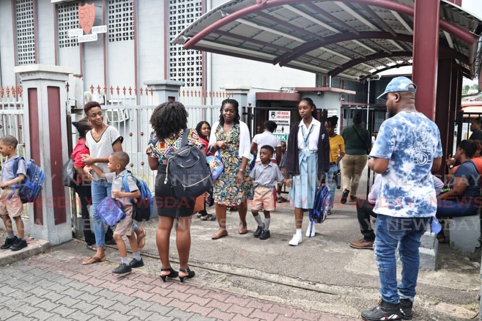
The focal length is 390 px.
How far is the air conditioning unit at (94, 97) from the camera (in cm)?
572.7
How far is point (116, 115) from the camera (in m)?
6.105
